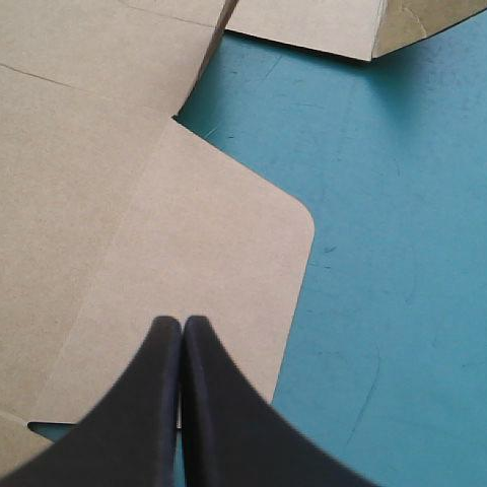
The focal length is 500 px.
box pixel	(4, 203)
